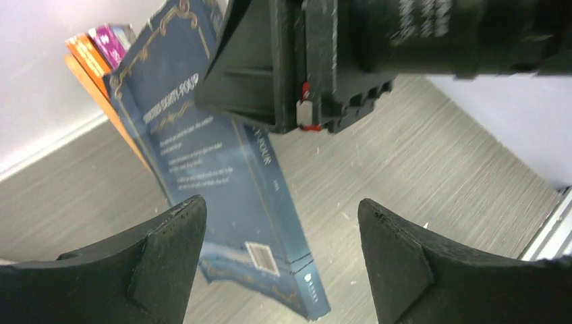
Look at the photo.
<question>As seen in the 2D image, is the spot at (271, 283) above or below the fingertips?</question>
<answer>below</answer>
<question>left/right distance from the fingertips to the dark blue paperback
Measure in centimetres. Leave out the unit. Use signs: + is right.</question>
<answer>-4.7</answer>
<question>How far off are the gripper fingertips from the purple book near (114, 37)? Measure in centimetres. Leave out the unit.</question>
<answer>32.3</answer>
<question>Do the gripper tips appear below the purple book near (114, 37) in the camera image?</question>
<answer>yes</answer>
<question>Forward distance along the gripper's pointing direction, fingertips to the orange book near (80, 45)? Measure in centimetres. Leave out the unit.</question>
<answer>22.9</answer>
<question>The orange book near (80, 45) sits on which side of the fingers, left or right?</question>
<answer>left</answer>
